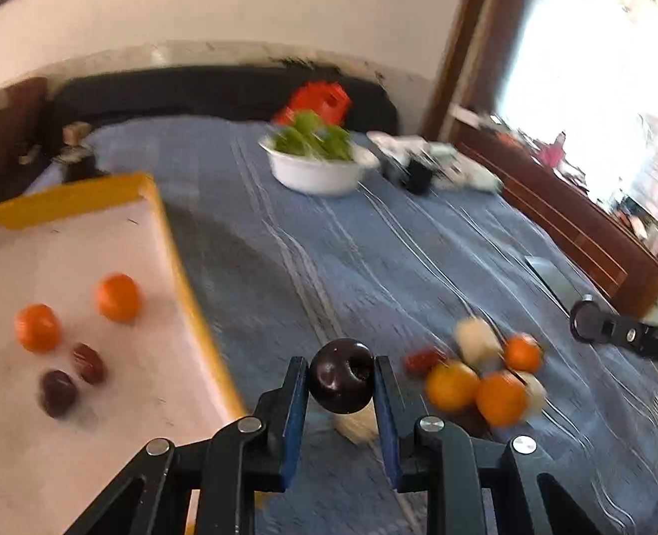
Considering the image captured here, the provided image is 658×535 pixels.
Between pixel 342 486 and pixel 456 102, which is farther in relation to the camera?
pixel 456 102

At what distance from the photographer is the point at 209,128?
0.54 meters

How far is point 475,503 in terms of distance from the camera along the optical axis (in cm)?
4.5

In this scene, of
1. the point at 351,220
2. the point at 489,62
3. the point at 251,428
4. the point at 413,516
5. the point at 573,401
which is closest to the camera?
the point at 251,428

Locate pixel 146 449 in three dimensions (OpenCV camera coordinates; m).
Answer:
(-0.051, 0.048, 0.062)

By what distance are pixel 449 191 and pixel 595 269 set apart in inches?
27.86

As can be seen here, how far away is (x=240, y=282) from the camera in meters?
0.24

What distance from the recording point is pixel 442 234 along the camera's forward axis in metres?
0.37

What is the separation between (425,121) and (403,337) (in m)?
1.72

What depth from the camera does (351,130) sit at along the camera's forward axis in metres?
1.45

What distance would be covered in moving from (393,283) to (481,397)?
0.452 ft

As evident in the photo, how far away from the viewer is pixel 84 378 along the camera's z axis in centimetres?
12.7

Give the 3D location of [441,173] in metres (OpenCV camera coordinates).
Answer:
(0.230, -0.196, 0.587)

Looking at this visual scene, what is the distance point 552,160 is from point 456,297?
1.08m

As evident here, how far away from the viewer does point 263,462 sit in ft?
0.22

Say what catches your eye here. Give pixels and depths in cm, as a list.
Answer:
- brown date (90,362): 13.2 cm
- red bag (321,98): 100.1 cm
- wooden rail (566,228): 83.1 cm
- red date (418,360): 19.4 cm
- yellow-rimmed white tray (172,260): 18.5 cm
- dark plum (336,383): 10.7 cm

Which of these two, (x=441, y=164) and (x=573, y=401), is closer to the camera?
(x=573, y=401)

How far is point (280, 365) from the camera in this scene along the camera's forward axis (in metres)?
0.19
